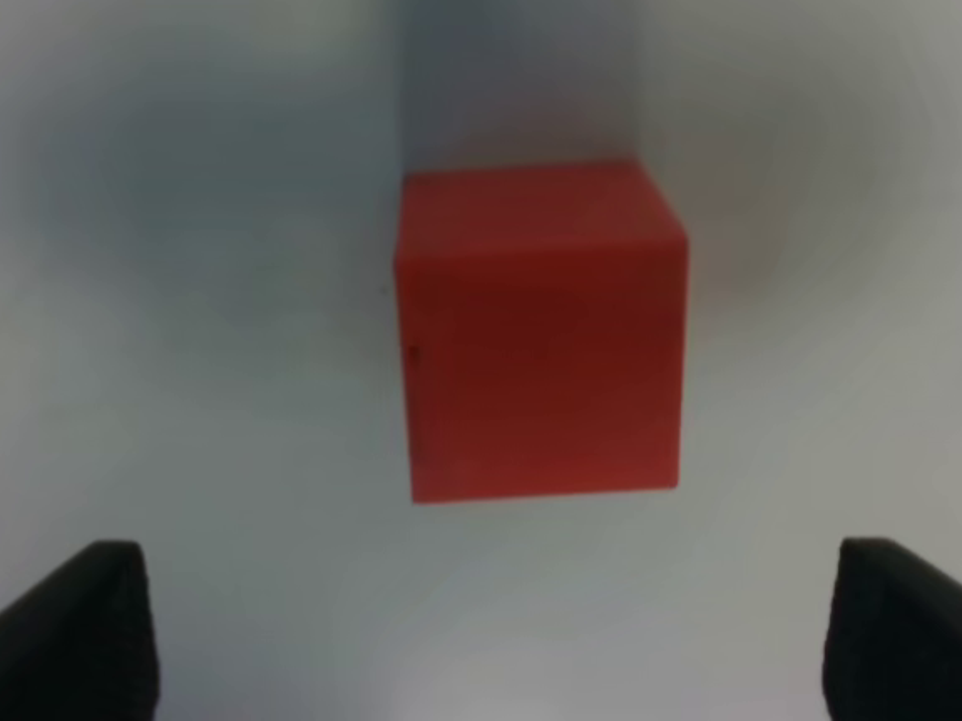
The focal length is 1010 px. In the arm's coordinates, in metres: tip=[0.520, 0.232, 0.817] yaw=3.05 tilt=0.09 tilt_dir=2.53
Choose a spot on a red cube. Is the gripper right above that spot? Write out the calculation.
Red cube: at (542, 273)
Going straight down, the gripper lands at: (482, 440)
Gap right in the picture ≈ 0.009 m
Gap up in the picture ≈ 0.026 m
Picture right, in the arm's axes = (cos(yaw), sin(yaw)) = (cos(3.05), sin(3.05)) = (-0.996, 0.091)
Picture up, in the arm's axes = (-sin(yaw), cos(yaw)) = (-0.091, -0.996)
Move = gap right · picture right + gap up · picture up = 0.009 · (-0.996, 0.091) + 0.026 · (-0.091, -0.996) = (-0.011, -0.025) m
Target = tip + move = (0.520, 0.232) + (-0.011, -0.025) = (0.509, 0.207) m
Distance to move = √((-0.011)² + (-0.025)²) = 0.027 m
Lined up (within 0.02 m)? 0.027 ≥ 0.02, so no
